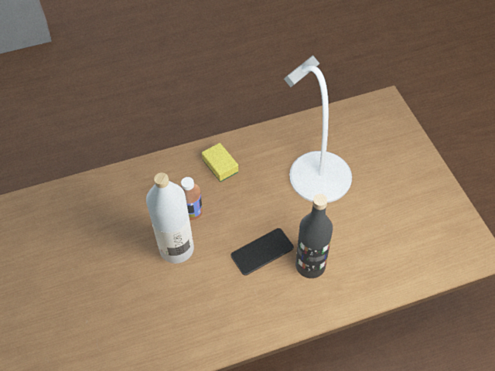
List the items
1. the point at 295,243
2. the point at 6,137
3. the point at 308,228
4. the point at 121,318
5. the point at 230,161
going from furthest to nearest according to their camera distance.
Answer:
the point at 6,137
the point at 230,161
the point at 295,243
the point at 121,318
the point at 308,228

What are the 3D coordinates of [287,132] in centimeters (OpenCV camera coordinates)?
(11.5, -15.3, 182.7)

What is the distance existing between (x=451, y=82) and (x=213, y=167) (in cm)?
157.4

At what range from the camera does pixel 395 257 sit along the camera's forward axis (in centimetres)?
159.3

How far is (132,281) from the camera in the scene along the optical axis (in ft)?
5.138

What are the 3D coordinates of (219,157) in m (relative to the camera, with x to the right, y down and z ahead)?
(-0.077, -0.077, 1.734)

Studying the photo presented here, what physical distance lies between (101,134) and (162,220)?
1.390 m

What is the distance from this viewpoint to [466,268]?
1.573m

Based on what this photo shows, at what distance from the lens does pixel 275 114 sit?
2.756 m

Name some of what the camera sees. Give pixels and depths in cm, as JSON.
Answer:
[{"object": "sponge", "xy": [220, 162], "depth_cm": 172.3}, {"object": "phone", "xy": [261, 251], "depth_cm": 159.9}]

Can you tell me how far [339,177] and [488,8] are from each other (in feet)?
6.225

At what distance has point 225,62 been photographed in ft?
9.641

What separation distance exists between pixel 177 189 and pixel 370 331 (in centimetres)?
109.8

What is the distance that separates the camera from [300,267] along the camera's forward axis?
5.054 feet

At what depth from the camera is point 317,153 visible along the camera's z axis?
5.774 feet

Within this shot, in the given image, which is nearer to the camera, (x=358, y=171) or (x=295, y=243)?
(x=295, y=243)

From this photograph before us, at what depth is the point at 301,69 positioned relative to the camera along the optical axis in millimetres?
1469
